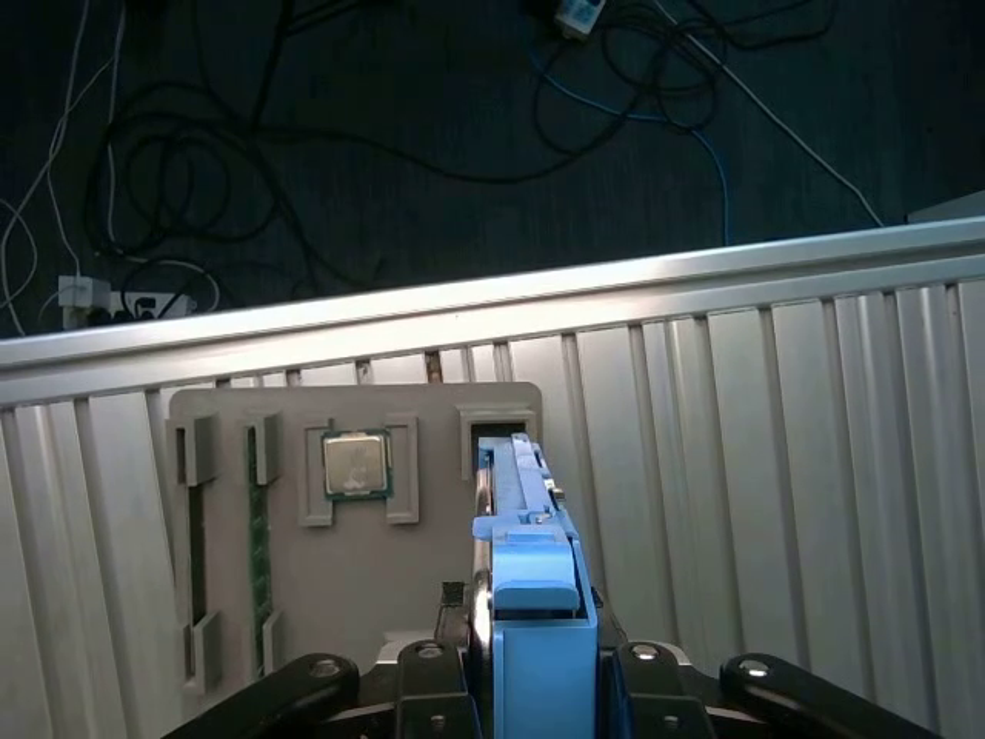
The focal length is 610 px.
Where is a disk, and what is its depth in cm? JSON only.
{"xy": [522, 516], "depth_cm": 14.7}
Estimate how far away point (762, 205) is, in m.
1.26
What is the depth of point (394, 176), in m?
1.19
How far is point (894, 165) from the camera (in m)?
1.28
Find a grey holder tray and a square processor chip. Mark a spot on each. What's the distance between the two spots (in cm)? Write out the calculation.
Grey holder tray: at (416, 593), depth ≈ 34.4 cm
Square processor chip: at (354, 464), depth ≈ 33.0 cm
Offset in the image plane ≈ 8.2 cm
Depth offset = 34.4 − 33.0 = 1.4 cm
Distance = √(offset in the image plane² + depth offset²) = √(8.2² + 1.4²) = 8.3 cm
